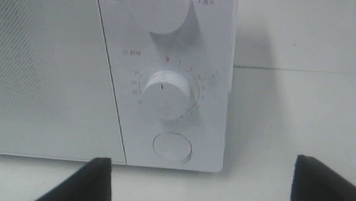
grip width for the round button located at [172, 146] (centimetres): 3.6
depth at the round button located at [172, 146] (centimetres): 28.5
